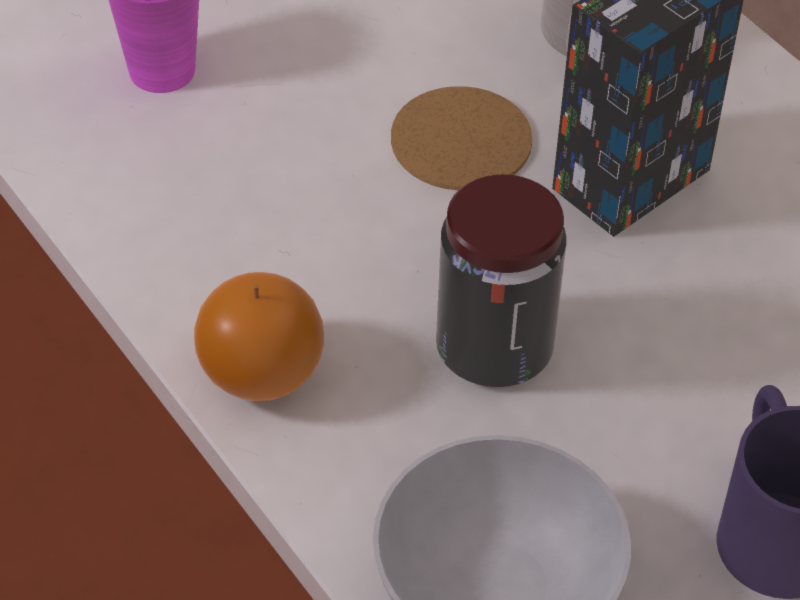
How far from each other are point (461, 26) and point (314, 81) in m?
0.123

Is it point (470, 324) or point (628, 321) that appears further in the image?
point (628, 321)

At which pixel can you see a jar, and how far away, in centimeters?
[500,280], 112.2 centimeters

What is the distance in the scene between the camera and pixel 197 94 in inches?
53.96

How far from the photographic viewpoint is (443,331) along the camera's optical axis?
1.189 meters

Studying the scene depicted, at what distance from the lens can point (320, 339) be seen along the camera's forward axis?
1.170m

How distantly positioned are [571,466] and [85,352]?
1.161 meters

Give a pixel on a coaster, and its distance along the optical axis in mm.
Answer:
(460, 136), 1342 mm

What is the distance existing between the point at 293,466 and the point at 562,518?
16.7 cm

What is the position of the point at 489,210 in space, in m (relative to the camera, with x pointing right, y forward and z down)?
(0.053, 1.133, -0.053)

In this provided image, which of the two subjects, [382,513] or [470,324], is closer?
[382,513]

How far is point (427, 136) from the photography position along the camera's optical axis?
1.341 m

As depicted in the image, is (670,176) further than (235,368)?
Yes

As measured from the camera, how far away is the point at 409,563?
1102 mm

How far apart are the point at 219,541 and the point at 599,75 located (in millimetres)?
956

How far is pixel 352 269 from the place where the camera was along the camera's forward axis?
1.266 metres

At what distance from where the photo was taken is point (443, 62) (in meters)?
1.396

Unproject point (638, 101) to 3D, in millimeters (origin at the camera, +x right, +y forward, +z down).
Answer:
(148, 1195, -124)

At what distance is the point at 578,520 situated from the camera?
1.115 metres
